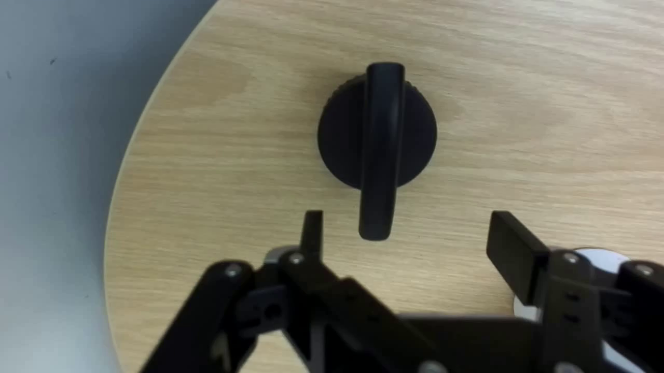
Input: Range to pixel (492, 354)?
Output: roughly 8.4 centimetres
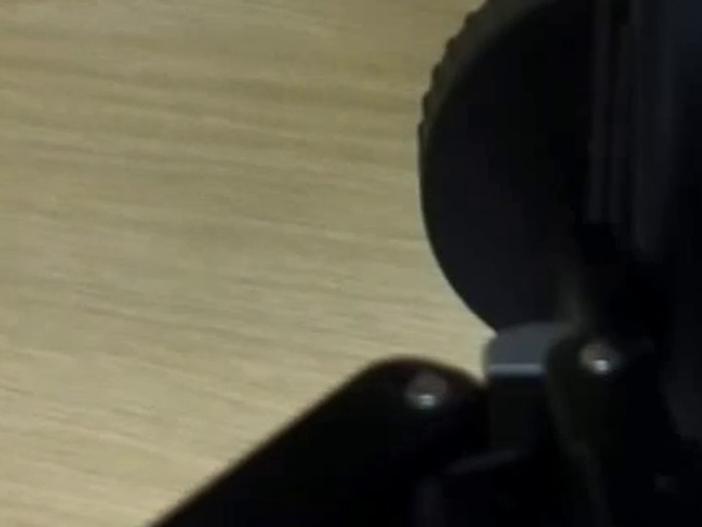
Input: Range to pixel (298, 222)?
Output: roughly 31.6 centimetres
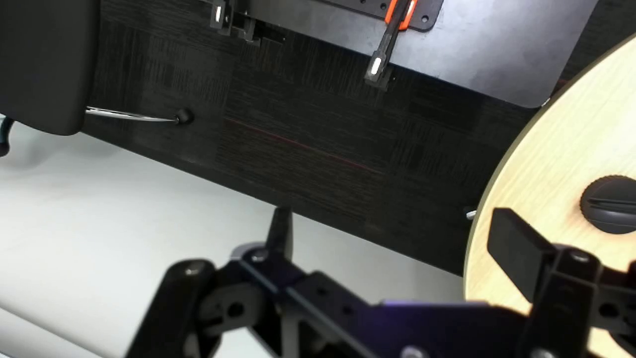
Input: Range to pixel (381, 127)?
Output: roughly 111.7 centimetres
